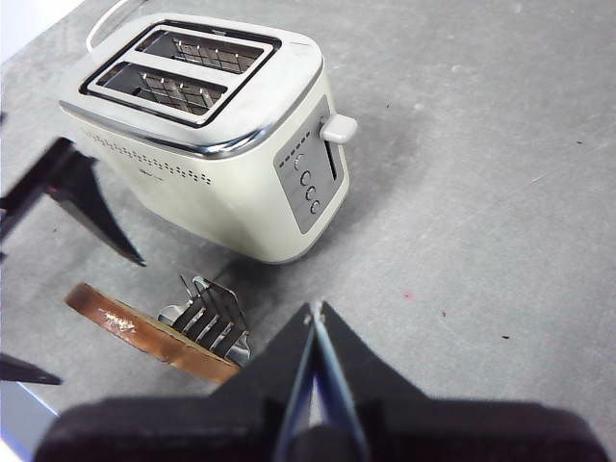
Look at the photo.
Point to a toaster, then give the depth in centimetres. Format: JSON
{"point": [211, 126], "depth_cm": 32.5}
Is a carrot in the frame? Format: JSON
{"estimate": false}
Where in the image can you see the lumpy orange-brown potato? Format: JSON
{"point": null}
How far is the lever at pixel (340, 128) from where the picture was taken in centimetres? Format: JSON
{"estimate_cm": 36.4}
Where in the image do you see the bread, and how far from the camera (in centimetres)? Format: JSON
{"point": [143, 332], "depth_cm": 28.0}
